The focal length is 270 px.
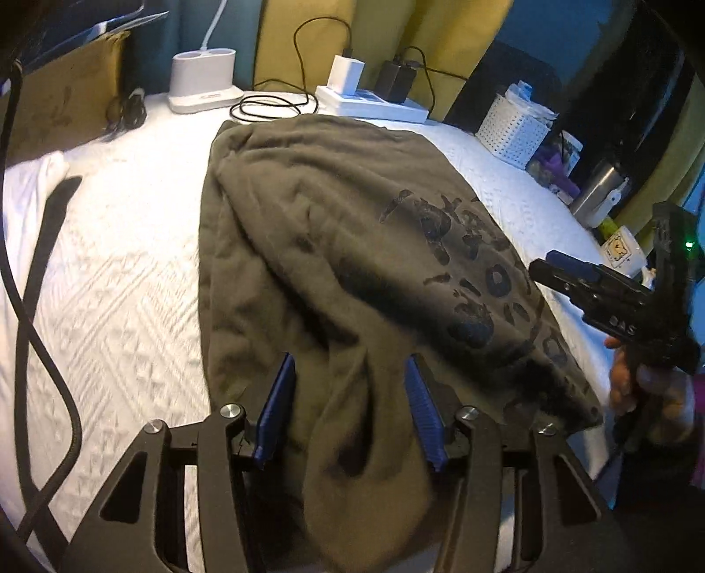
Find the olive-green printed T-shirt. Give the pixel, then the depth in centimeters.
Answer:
(344, 247), 14.3 centimeters

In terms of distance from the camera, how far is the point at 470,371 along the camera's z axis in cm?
13.0

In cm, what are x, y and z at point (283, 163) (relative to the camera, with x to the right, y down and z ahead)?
(-5.0, -9.4, 18.1)

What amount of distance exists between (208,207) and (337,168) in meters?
0.096

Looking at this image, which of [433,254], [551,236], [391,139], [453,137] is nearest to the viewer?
[433,254]

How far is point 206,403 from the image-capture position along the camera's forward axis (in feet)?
0.348

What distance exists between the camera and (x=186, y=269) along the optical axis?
0.138 m

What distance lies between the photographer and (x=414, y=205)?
0.592 feet

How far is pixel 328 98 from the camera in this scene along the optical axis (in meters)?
0.306

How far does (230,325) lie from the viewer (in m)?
0.119

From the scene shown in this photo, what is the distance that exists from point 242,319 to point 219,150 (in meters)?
0.146

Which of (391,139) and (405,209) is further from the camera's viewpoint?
(391,139)

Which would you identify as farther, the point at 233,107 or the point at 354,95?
the point at 354,95

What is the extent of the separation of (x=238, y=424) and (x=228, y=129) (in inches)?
8.99

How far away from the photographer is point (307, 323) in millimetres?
130

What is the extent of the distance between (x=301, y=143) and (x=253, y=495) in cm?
24.2

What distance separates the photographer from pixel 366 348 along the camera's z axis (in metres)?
0.120

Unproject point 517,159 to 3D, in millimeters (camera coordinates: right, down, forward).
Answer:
(327, -258, 411)
